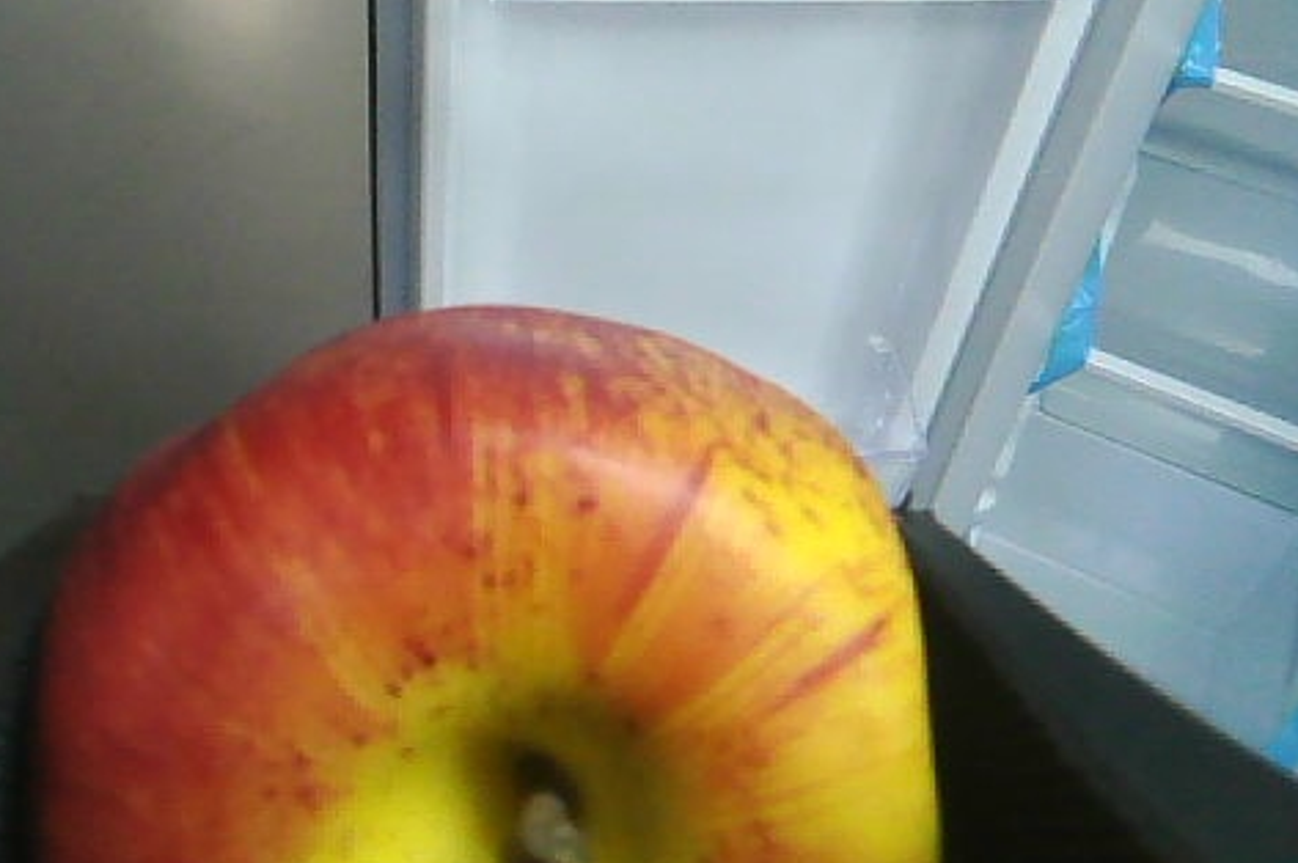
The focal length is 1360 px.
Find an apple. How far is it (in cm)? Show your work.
Pixel: (496, 649)
Edges: (48, 636), (919, 636)
Apparent span = 919 - 48 = 871 px
Real span ~ 5.8 cm
Distance from the camera = focal length * real span / apparent span = 1360 * 5.8 / 871 = 9.1 cm
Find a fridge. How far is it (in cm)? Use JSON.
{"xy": [886, 23], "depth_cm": 68.8}
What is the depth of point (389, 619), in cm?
8.6
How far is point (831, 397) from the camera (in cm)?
85.8
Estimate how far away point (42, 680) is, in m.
0.089
